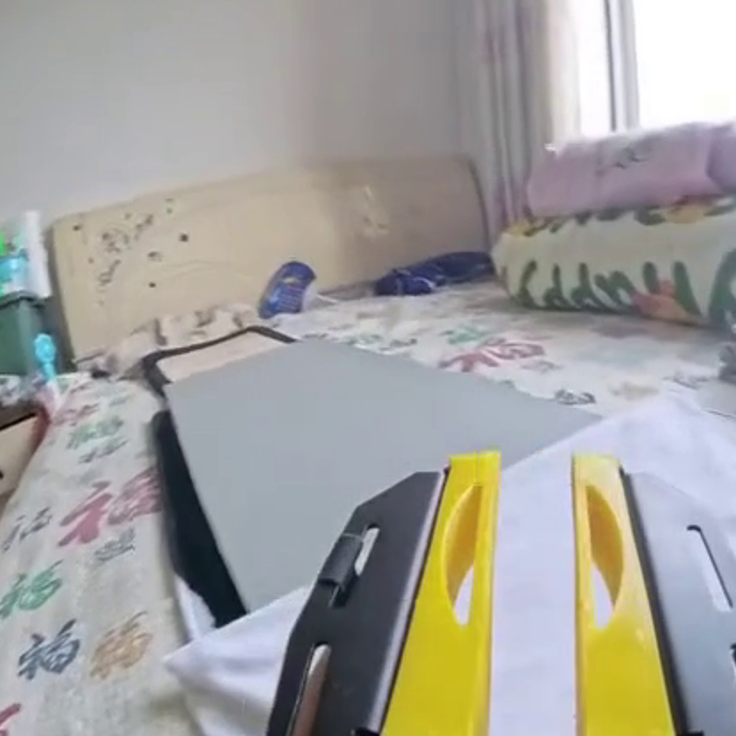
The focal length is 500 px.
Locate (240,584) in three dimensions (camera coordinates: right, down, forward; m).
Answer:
(-0.156, 0.232, 0.534)

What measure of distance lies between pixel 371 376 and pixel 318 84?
2.408 meters

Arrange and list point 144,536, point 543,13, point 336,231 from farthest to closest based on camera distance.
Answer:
1. point 336,231
2. point 543,13
3. point 144,536

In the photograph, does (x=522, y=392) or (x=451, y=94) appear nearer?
(x=522, y=392)

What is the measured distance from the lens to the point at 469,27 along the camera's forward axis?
9.347 ft

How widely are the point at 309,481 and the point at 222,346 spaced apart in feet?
5.030

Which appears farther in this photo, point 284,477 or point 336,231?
point 336,231

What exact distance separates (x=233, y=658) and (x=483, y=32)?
10.562 ft

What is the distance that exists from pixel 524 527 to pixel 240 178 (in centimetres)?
277.6

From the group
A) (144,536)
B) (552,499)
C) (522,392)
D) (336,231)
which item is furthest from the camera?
(336,231)

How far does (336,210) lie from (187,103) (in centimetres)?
107.5

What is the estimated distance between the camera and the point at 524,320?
1604mm

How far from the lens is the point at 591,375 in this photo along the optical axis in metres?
0.961

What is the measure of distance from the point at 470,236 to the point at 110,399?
242.0 centimetres

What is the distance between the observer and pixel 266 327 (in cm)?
223.3

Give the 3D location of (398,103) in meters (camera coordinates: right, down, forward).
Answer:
(0.094, -1.706, 3.072)

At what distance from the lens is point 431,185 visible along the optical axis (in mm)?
3216

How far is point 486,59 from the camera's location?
2651 millimetres

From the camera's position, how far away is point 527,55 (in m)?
2.349

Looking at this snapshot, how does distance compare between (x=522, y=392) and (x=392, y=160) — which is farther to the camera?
(x=392, y=160)

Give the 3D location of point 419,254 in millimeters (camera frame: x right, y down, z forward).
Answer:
(301, -722, 3173)

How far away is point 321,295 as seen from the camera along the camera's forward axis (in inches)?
113.11

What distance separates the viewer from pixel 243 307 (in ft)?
8.397
